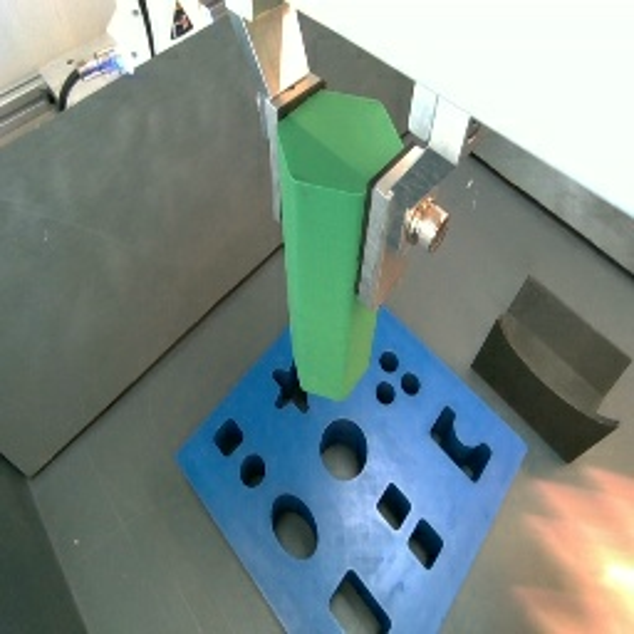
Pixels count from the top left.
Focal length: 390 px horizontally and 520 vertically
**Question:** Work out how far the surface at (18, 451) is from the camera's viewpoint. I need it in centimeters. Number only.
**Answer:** 36.5

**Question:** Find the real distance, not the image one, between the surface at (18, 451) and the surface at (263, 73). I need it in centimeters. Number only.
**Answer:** 38.5

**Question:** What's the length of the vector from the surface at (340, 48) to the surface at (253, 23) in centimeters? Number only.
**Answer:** 44.7

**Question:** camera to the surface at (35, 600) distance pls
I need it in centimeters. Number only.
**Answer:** 30.4

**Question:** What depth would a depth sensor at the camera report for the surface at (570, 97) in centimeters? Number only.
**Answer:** 6.4

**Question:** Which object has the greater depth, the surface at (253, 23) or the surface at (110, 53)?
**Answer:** surface at (110, 53)

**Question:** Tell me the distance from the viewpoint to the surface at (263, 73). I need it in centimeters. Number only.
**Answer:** 12.9

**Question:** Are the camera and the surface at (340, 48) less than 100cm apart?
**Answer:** yes

